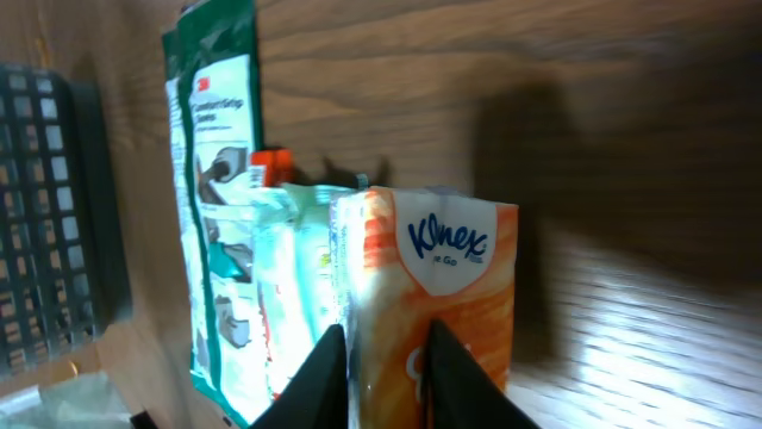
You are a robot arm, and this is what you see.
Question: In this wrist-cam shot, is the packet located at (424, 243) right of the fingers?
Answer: Yes

